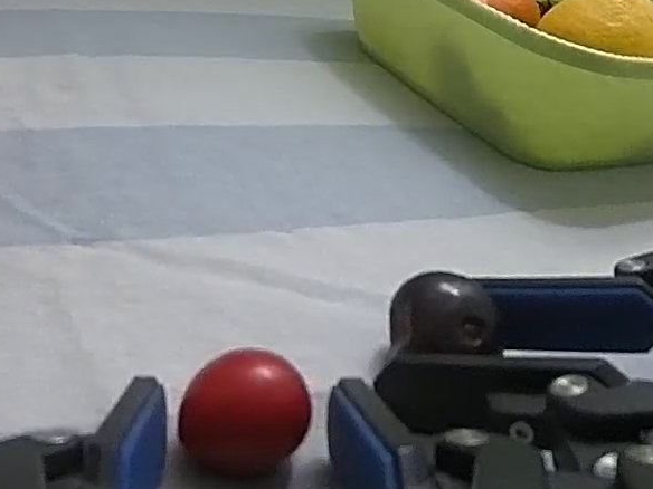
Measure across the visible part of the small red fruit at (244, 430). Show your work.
Real size ≈ 2.4 cm
Opposite edges: (244, 348), (244, 477)
Size in the image = 477 − 348 = 129 px
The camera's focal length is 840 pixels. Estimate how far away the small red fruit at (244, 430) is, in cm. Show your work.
Depth = focal length × real size ÷ size in the image = 840 × 2.4 ÷ 129 = 15.6 cm
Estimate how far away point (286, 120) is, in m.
0.295
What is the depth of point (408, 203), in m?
0.261
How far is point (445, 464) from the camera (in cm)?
10.9
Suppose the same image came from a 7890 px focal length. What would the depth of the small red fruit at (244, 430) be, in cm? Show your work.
Depth = focal length × real size ÷ size in the image = 7890 × 2.4 ÷ 129 = 146.8 cm
